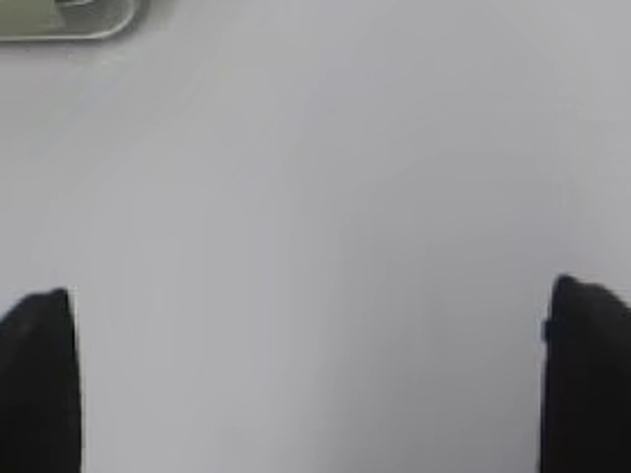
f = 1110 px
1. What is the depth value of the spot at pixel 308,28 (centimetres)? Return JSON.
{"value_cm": 43.3}
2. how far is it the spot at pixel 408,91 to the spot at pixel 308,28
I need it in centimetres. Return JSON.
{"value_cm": 5.1}
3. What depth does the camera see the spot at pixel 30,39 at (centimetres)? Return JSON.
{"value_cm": 44.2}
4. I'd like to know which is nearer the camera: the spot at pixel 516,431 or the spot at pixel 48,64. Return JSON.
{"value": "spot at pixel 516,431"}
